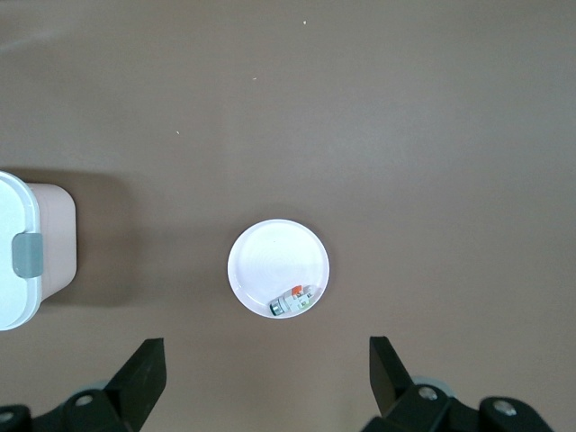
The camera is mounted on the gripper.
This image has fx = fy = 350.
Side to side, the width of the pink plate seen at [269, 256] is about 0.183 m.
